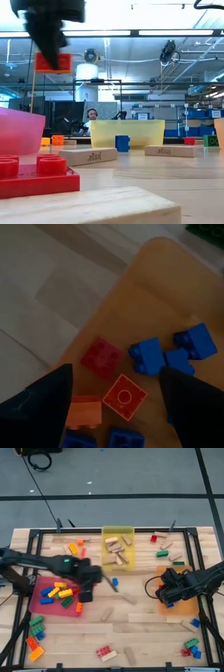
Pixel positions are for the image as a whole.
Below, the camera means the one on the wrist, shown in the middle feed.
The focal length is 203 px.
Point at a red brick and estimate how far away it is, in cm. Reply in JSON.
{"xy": [102, 357], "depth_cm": 19.1}
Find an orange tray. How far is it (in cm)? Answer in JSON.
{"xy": [191, 292], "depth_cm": 19.5}
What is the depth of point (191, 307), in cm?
21.6
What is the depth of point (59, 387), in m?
0.081
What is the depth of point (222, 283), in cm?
16.8
